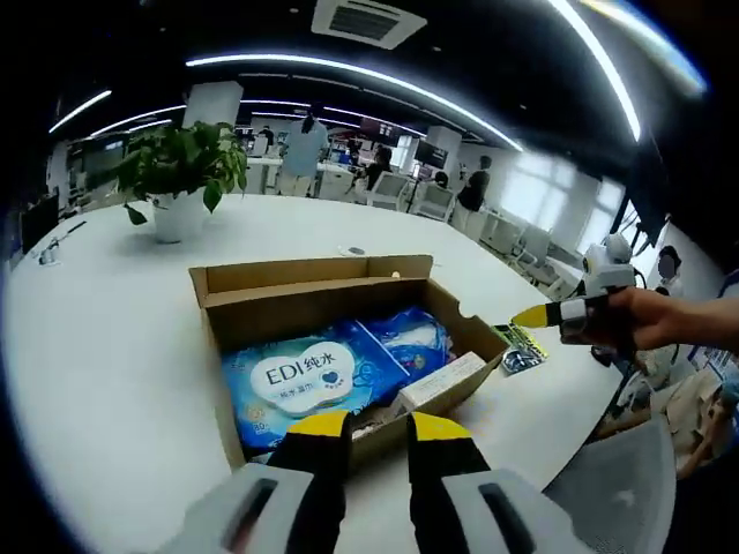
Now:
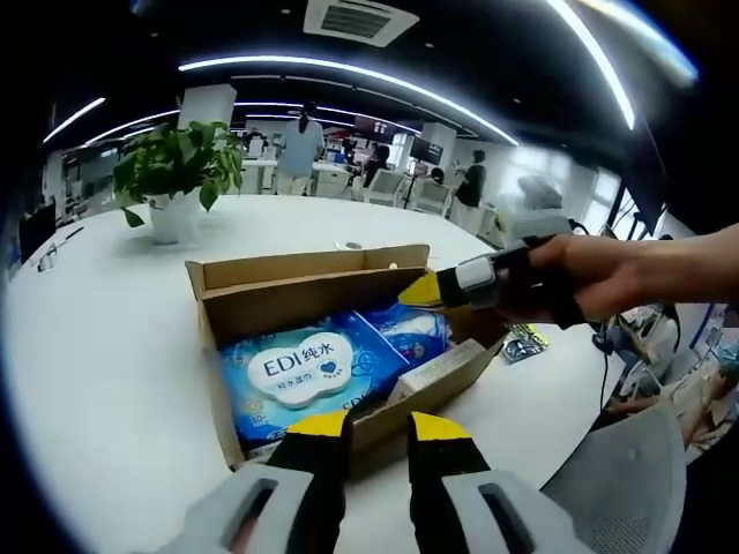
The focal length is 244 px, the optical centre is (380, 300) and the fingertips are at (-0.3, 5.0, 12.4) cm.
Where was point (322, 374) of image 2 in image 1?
[324, 384]
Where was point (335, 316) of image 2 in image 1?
[337, 326]
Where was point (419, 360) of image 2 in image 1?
[420, 373]
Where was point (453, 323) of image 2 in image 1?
[454, 335]
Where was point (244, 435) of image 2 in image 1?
[246, 442]
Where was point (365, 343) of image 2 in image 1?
[366, 353]
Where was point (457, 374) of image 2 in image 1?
[457, 388]
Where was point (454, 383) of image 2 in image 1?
[454, 396]
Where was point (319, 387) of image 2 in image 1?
[320, 397]
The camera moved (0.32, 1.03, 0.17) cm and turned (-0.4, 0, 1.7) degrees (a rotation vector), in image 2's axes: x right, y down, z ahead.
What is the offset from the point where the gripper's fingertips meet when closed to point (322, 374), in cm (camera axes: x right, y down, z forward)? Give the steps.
Match in image 1: (324, 384)
Lens distortion: too large to triangulate
Depth by eye ~ 21.9 cm
Right of the camera ~ -5.5 cm
Down from the camera ~ 7.0 cm
Offset = (right, down, depth) - fingertips = (-5.5, 7.0, 21.9) - (-0.3, 5.0, 12.4) = (-5.2, 2.0, 9.5) cm
Between the fingers? no
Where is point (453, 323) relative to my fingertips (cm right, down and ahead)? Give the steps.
Match in image 1: (454, 335)
Lens distortion: small
Corrected for the turn = (454, 335) rotated by (0.4, 0, -1.7) degrees = (455, 331)
Shift in y = 331 - 323 = 8 px, too small to triangulate
Depth by eye ~ 31.1 cm
Right of the camera ~ 9.6 cm
Down from the camera ~ 3.1 cm
Offset = (right, down, depth) - fingertips = (9.6, 3.1, 31.1) - (-0.3, 5.0, 12.4) = (9.9, -1.9, 18.7) cm
Between the fingers? no
